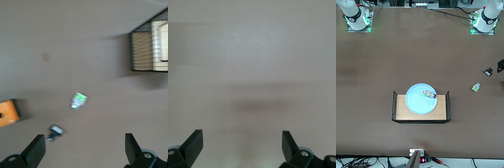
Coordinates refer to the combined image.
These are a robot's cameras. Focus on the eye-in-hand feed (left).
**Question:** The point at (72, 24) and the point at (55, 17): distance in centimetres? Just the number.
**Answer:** 6.9

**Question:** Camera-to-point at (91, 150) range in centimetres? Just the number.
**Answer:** 59.2

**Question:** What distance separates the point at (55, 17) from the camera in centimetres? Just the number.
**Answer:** 51.8

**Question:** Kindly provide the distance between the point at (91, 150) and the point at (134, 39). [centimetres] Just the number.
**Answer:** 51.0

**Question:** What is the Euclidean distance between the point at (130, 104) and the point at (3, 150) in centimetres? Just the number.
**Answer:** 55.6

